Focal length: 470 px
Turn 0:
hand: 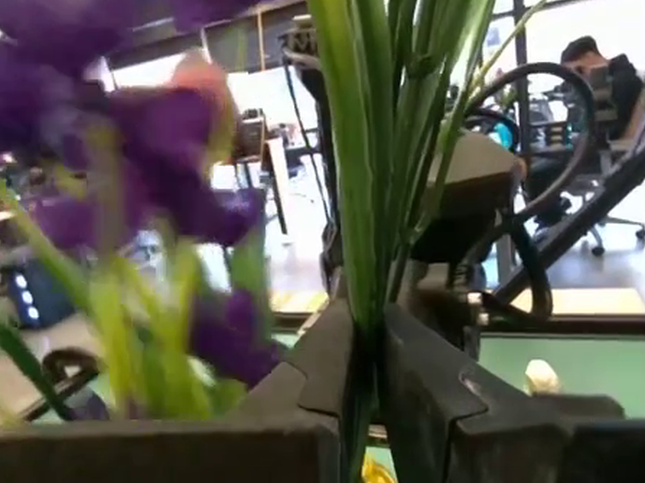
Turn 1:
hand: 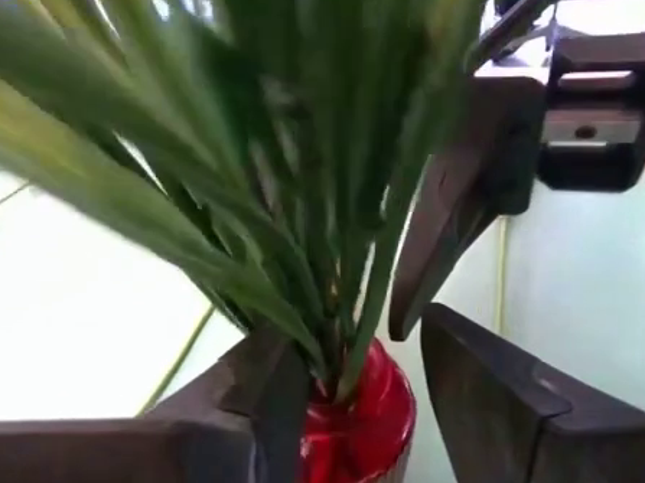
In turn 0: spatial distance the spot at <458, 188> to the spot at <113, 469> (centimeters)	20.3
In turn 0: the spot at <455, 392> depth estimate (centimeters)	6.4
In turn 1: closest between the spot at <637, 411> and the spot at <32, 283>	spot at <637, 411>
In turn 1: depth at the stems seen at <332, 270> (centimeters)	8.8
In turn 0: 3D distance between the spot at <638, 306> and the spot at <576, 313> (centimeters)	6.8
